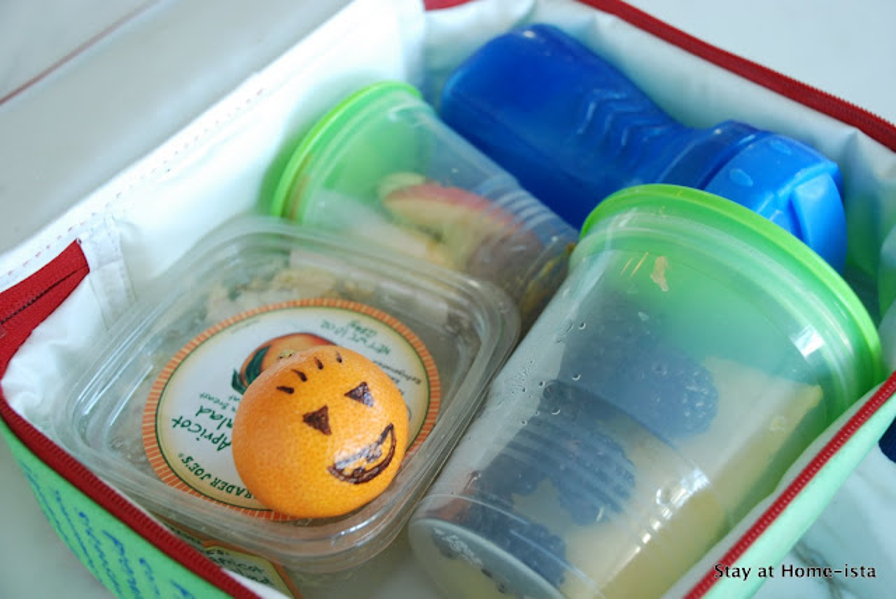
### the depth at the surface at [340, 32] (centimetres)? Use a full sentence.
The surface at [340, 32] appears at a camera distance of 53.0 centimetres.

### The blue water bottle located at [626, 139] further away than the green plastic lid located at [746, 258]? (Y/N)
Y.

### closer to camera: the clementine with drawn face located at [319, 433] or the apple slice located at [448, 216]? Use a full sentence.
Between the clementine with drawn face located at [319, 433] and the apple slice located at [448, 216], the one more in the foreground is the clementine with drawn face.

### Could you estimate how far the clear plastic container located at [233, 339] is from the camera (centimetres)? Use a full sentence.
The clear plastic container located at [233, 339] appears at a camera distance of 48.6 centimetres.

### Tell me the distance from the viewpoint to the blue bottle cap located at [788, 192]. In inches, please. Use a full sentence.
The blue bottle cap located at [788, 192] sits 18.0 inches from the camera.

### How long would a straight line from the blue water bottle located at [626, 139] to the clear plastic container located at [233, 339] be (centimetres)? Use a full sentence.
The segment joining the blue water bottle located at [626, 139] and the clear plastic container located at [233, 339] has a length of 16.3 centimetres.

